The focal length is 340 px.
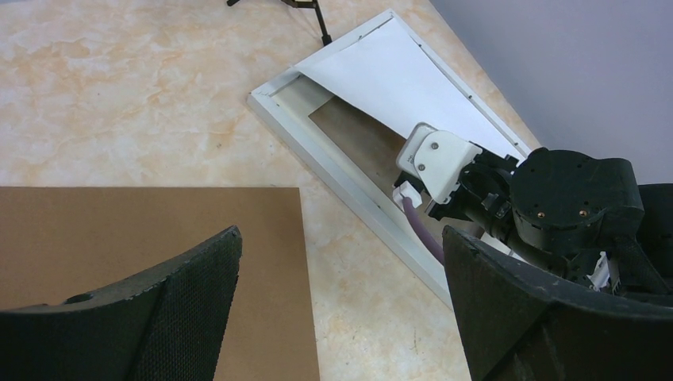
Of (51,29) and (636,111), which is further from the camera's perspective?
(636,111)

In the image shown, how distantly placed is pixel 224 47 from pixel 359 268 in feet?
1.187

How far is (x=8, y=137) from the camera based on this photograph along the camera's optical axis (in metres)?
0.349

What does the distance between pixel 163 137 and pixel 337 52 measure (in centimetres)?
29.1

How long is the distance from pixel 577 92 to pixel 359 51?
1.433ft

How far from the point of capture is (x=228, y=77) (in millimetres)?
471

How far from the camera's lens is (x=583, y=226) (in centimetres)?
21.3

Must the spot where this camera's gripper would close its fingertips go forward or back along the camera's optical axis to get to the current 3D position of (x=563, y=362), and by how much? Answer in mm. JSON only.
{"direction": "back", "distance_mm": 80}

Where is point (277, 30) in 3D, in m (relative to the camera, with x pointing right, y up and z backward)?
(-0.102, 0.251, -0.535)

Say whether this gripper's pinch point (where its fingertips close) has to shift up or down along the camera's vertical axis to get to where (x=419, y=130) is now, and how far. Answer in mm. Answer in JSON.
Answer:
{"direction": "up", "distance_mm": 67}

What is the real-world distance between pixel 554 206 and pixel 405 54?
454 mm

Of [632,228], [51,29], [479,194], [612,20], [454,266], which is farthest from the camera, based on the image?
[612,20]

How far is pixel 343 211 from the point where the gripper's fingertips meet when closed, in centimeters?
31.2

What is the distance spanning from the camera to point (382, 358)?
1.342 ft

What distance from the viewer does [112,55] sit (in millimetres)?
421

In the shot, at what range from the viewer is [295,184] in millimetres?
449

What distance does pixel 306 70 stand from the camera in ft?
1.644

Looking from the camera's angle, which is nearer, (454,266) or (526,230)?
(454,266)

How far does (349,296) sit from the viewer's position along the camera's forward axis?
0.421 meters

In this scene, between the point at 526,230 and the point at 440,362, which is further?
the point at 440,362

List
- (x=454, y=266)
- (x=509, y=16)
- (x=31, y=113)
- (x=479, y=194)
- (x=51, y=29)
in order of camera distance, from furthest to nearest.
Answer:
(x=509, y=16)
(x=51, y=29)
(x=31, y=113)
(x=479, y=194)
(x=454, y=266)

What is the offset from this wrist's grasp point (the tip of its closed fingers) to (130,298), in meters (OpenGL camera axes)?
(-0.045, -0.004, 0.077)

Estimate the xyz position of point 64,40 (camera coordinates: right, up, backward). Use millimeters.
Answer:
(-333, 179, -407)

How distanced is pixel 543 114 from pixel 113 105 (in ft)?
2.515

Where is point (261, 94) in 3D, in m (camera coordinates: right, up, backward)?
(-0.107, 0.128, -0.455)

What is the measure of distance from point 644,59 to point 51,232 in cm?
85.9

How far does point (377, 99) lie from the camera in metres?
0.549
